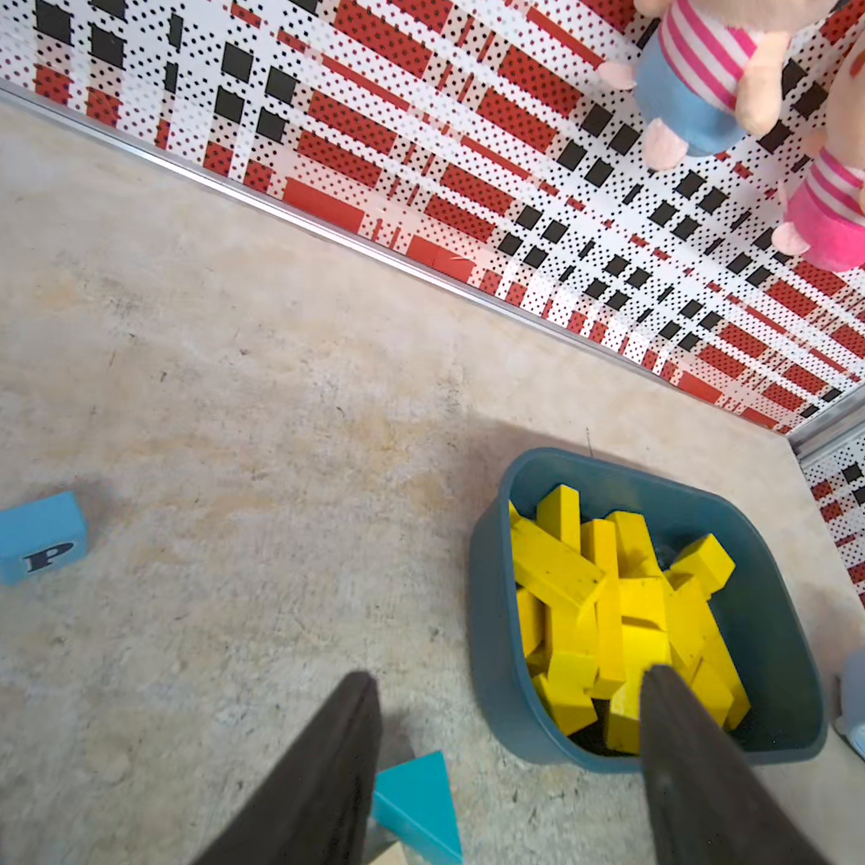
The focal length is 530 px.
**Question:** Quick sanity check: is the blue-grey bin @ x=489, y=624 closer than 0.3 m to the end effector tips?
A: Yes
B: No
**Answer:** A

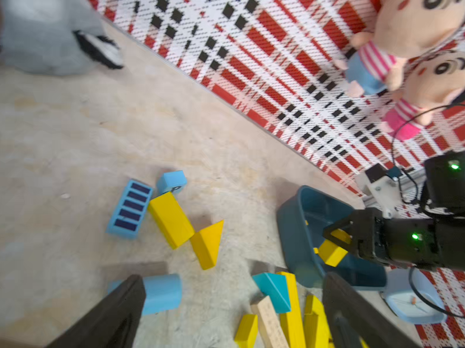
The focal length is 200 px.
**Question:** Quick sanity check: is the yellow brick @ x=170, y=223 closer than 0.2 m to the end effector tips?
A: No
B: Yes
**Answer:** B

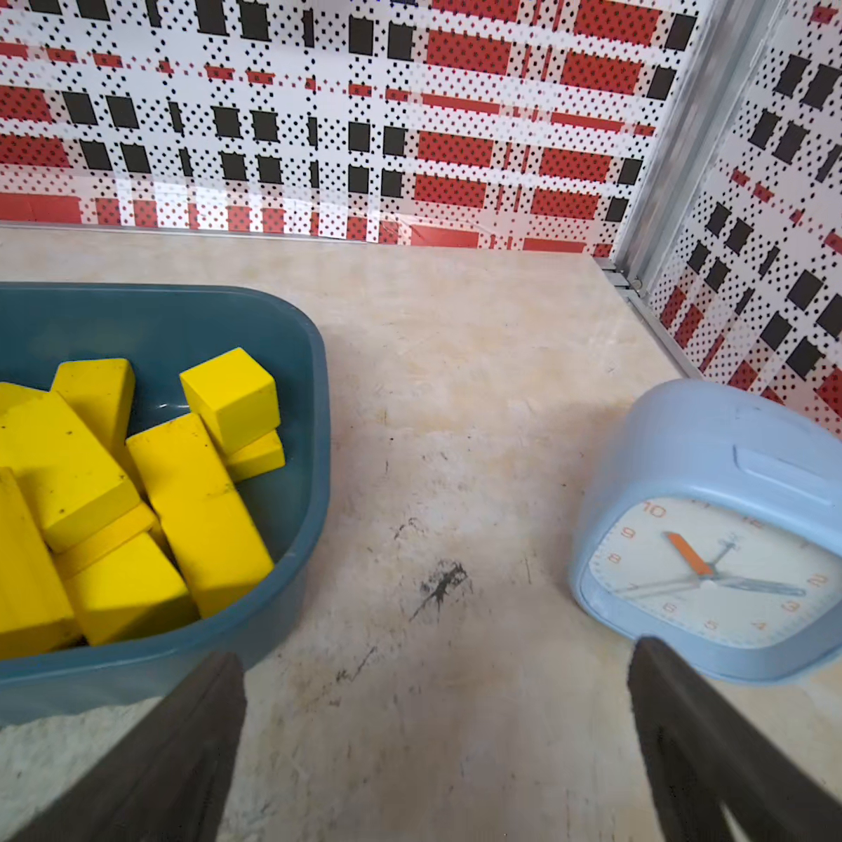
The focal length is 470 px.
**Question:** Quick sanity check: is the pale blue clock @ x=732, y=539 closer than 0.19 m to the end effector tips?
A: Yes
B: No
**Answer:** A

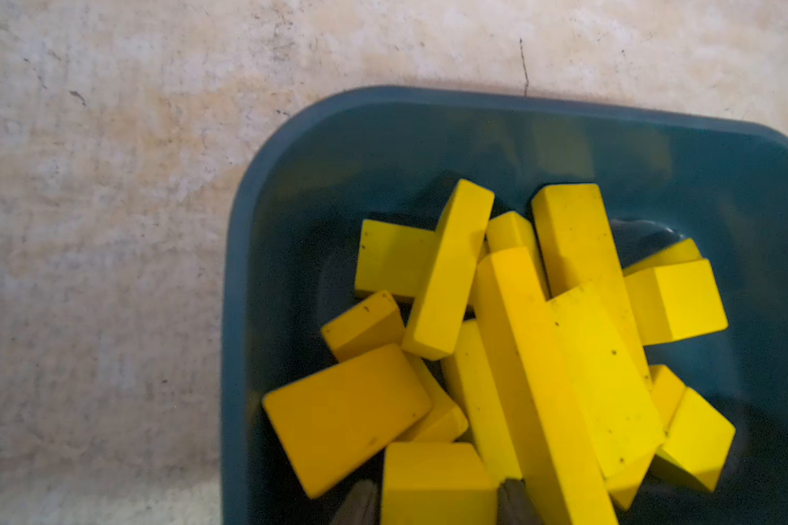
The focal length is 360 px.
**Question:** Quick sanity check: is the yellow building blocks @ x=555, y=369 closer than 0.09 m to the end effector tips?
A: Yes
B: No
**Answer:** A

